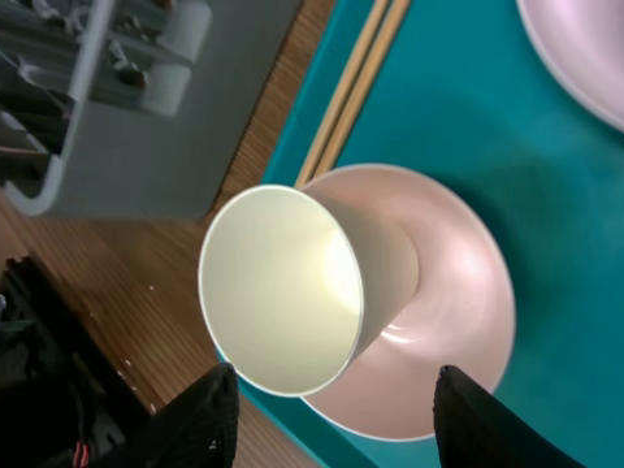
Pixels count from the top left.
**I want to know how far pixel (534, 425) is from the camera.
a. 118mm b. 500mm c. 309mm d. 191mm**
d

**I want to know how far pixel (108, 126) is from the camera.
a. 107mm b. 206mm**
b

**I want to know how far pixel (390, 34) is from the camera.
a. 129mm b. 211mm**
b

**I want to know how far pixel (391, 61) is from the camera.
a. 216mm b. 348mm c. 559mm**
a

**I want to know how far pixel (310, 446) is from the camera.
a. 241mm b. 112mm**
a

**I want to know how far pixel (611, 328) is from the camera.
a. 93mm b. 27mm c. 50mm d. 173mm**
d

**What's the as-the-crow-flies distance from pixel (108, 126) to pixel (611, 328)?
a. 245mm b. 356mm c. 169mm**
a

